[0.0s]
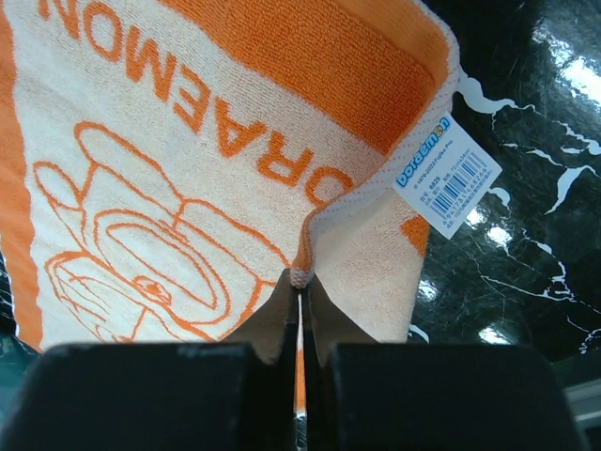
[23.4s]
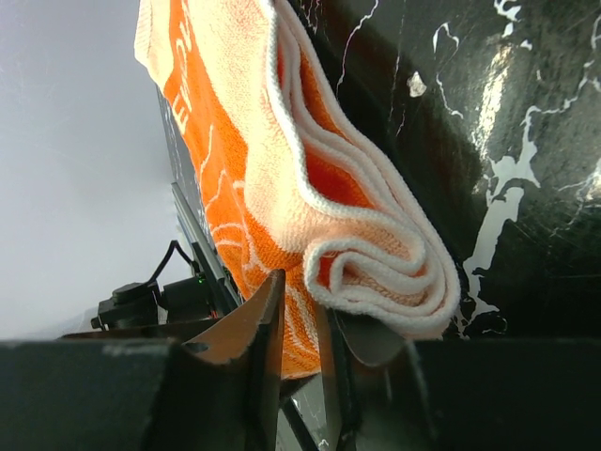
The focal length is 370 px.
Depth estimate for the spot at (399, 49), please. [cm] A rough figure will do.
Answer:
10
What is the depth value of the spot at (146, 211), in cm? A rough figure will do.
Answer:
76
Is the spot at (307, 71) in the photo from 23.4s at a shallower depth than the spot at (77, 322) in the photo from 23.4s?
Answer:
Yes
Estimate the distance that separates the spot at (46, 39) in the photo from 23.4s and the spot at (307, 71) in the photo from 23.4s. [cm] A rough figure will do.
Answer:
62
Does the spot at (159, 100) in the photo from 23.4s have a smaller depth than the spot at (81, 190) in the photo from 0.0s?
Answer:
No
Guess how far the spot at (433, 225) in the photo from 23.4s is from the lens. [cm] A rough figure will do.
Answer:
11
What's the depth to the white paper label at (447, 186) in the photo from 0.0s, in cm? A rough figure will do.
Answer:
16
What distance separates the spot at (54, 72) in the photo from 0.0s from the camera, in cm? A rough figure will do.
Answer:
21
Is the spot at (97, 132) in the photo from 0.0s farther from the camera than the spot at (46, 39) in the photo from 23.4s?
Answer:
No
